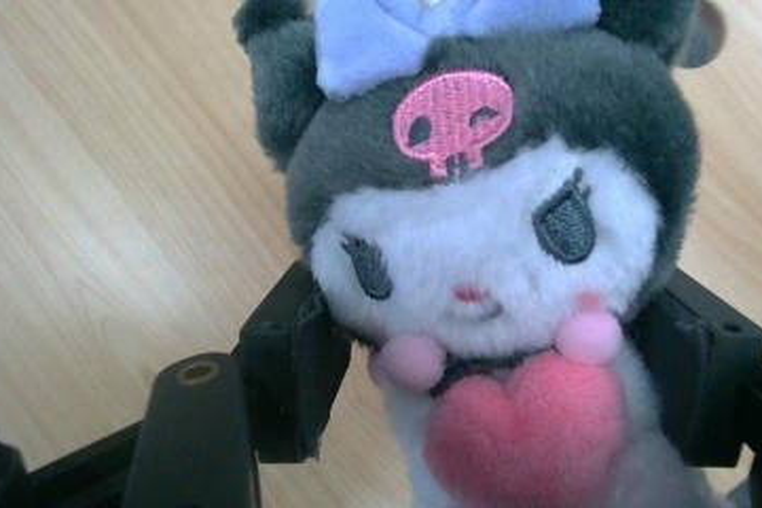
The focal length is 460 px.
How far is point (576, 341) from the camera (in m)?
0.07
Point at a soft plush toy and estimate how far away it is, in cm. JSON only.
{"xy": [477, 132], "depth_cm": 6.5}
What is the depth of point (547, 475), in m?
0.07
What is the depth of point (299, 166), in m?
0.07
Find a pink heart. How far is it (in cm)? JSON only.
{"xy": [525, 432], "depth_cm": 6.8}
